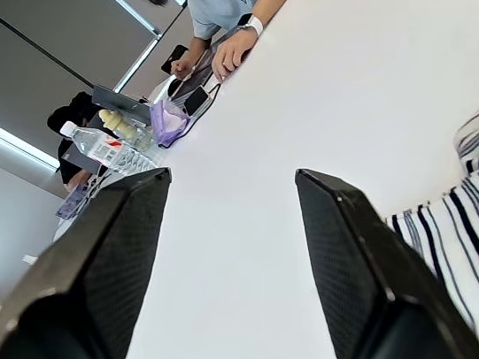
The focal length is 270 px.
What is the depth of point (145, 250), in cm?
7.8
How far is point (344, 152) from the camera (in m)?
0.23
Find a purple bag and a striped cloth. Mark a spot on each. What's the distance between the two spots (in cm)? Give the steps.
Purple bag: at (169, 120), depth ~ 66.7 cm
Striped cloth: at (466, 233), depth ~ 13.7 cm
Offset across the image ~ 32.6 cm
Depth offset = 66.7 - 13.7 = 53.0 cm
Distance = sqrt(offset across the image**2 + depth offset**2) = sqrt(32.6**2 + 53.0**2) = 62.2 cm
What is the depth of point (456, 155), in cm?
16.3
